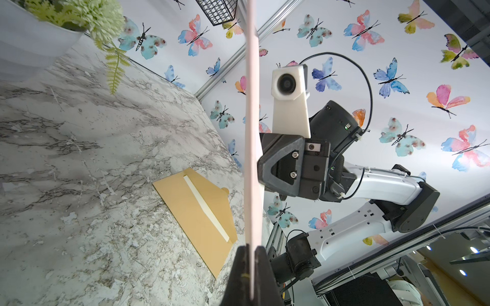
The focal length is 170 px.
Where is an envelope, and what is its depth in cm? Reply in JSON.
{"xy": [196, 201], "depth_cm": 42.4}
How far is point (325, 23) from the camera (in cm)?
72.2
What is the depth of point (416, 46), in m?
0.62
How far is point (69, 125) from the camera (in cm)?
27.2
